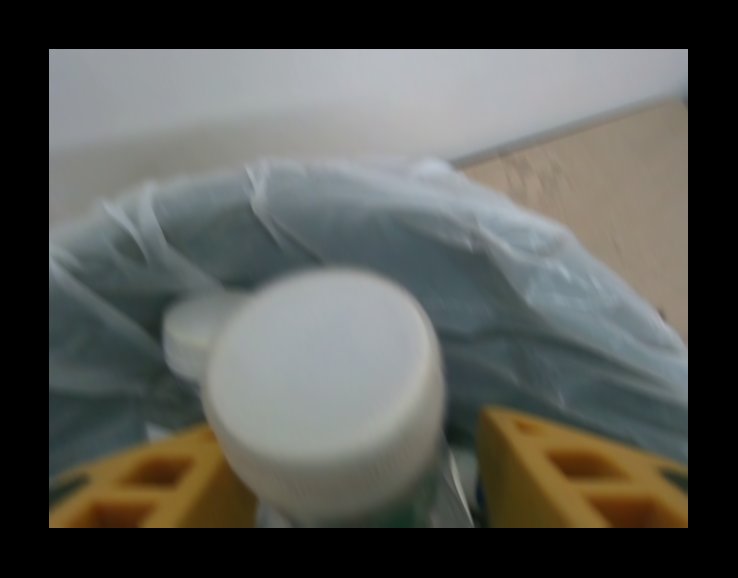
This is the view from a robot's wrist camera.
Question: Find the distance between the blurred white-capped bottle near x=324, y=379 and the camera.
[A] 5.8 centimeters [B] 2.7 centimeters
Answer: A

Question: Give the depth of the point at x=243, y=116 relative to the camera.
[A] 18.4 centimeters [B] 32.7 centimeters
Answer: B

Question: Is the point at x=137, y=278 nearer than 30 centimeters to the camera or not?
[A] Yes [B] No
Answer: A

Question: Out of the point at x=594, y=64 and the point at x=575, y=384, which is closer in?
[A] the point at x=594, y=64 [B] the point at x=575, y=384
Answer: B

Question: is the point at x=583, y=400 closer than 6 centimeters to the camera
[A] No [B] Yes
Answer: A

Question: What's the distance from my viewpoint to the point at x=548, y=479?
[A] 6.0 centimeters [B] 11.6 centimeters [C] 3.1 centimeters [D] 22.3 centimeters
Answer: A

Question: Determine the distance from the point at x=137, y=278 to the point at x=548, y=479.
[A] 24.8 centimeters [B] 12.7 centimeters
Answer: B

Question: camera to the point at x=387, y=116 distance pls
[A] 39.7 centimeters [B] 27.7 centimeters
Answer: A

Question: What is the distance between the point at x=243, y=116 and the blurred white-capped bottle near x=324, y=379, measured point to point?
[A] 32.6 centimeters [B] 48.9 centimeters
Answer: A

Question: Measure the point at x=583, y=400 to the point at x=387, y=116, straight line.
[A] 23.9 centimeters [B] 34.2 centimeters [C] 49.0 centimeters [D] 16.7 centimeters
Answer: B

